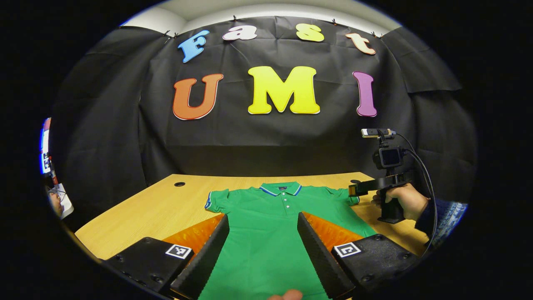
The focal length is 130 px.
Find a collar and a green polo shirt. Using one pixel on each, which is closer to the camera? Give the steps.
Collar: pixel (269, 188), depth ≈ 47.7 cm
Green polo shirt: pixel (269, 238), depth ≈ 23.3 cm
Comparison: 23.3 < 47.7
Answer: green polo shirt
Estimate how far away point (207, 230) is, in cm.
8.4
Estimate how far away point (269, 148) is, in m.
0.618
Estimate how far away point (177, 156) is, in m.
0.637
